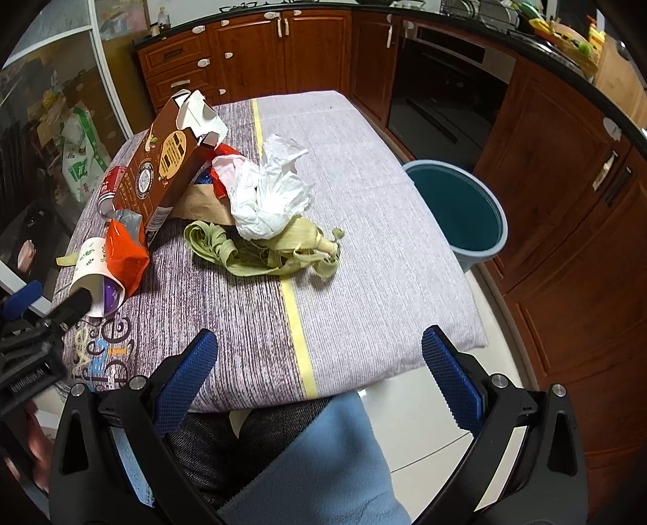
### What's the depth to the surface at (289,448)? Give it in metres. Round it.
approx. 0.17 m

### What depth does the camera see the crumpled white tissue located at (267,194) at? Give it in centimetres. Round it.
approx. 19 cm

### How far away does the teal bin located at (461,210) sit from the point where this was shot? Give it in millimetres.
approx. 485 mm

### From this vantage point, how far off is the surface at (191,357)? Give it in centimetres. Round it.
approx. 8 cm

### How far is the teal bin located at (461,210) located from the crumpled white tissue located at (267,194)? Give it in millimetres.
approx. 466 mm

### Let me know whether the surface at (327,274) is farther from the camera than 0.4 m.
no

